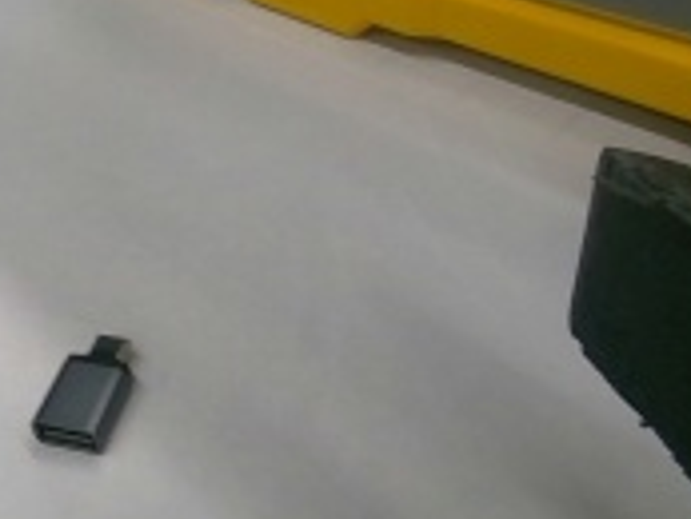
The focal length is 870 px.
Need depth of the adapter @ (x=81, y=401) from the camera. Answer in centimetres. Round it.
17 centimetres.
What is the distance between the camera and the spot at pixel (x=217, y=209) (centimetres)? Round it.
22 centimetres.
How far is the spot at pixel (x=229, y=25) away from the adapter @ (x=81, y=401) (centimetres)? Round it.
17 centimetres.
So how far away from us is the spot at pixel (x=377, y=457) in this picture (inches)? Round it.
7 inches.
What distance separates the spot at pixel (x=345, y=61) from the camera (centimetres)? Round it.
27 centimetres.
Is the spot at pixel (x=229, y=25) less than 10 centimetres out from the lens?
No.
